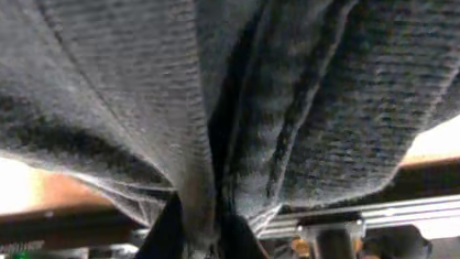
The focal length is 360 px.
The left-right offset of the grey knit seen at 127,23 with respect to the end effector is 1.3 cm left.
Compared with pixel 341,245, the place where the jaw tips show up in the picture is higher.
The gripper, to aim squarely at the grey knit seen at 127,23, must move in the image up.
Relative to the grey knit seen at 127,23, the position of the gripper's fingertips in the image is lower.
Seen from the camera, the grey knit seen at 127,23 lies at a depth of 6.5 cm.
